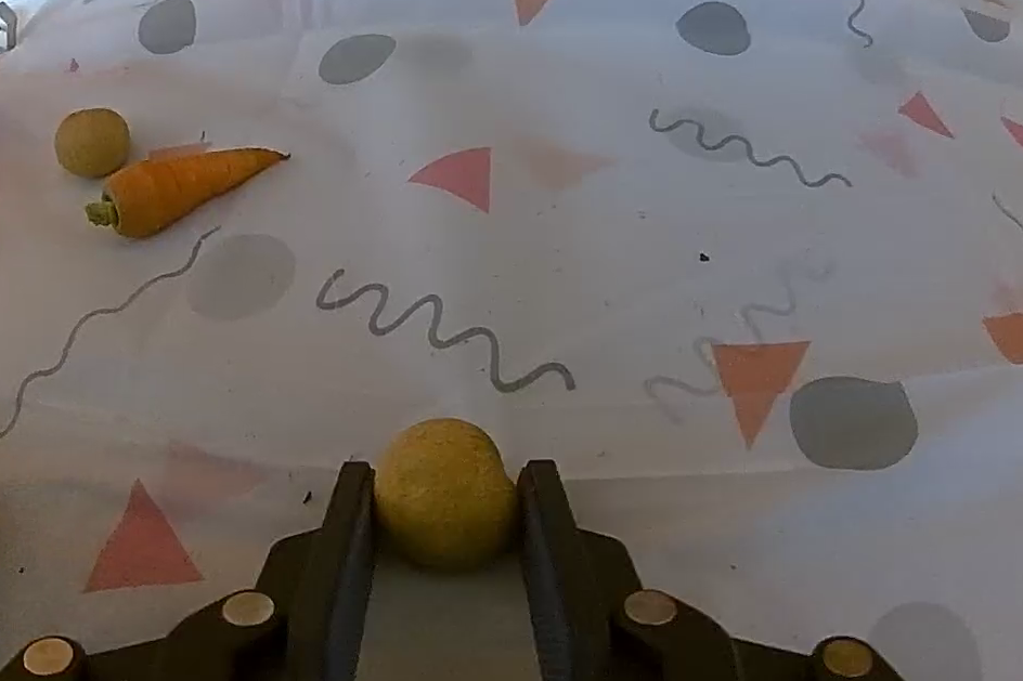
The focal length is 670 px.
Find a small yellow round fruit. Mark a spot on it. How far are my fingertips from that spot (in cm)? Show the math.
Where the fingertips would meet: at (450, 486), depth ~ 12.9 cm
Small yellow round fruit: at (448, 508), depth ~ 10.7 cm
Forward = object depth - fingertip depth = 10.7 - 12.9 = -2.2 cm
Right of the fingertips ~ -0.1 cm
Down from the fingertips ~ -0.2 cm
Distance = sqrt(forward**2 + right**2 + down**2) = sqrt((-2.2)**2 + (-0.1)**2 + (-0.2)**2) = 2.2 cm
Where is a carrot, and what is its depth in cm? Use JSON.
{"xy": [185, 188], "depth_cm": 18.7}
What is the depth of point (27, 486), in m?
0.127
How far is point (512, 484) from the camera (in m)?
0.116
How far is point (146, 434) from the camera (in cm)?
13.7
